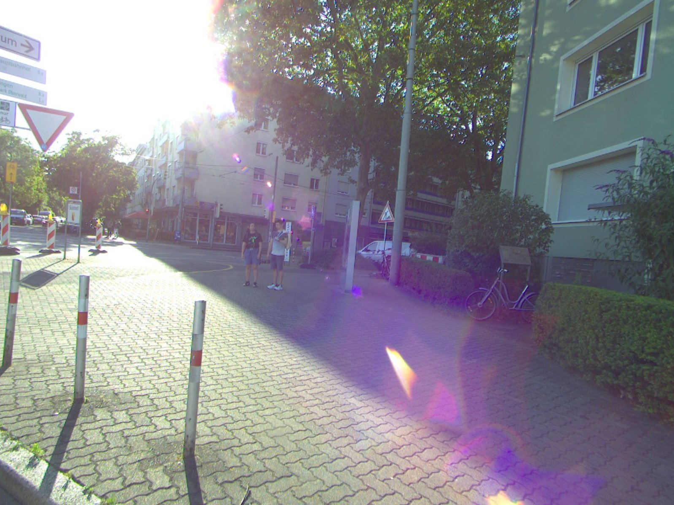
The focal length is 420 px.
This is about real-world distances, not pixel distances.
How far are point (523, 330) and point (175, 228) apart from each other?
139 feet

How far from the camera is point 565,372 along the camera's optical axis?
5389 millimetres

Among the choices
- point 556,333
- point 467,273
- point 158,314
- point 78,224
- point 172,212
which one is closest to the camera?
point 556,333

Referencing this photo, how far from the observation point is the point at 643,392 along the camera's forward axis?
13.9 ft

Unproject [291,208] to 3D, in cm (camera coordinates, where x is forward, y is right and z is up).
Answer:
(4872, -543, 490)

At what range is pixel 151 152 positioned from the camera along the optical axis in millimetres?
63033

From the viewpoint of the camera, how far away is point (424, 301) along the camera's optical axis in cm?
1105

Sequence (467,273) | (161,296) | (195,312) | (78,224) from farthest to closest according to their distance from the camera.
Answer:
(78,224) > (467,273) > (161,296) > (195,312)

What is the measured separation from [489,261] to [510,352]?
392 cm

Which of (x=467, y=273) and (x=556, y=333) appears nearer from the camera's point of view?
(x=556, y=333)

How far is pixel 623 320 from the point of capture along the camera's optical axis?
4.49 metres

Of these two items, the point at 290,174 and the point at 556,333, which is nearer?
the point at 556,333

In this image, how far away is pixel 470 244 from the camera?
968cm

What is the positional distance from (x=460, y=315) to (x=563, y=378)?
3791 mm

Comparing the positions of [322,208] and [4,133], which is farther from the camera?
[4,133]

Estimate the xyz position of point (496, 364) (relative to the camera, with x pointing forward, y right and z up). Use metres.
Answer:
(5.57, 2.09, -1.42)

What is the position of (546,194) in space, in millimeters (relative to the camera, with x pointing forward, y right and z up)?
(12131, 5879, 1561)

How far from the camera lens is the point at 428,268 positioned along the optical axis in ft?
35.4

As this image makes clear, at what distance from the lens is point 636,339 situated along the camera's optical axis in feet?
14.0

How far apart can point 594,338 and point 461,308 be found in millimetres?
4120

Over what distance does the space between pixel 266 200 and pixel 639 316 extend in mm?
44181

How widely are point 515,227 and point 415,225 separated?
56.1m

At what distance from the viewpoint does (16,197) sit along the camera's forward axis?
67.6 metres
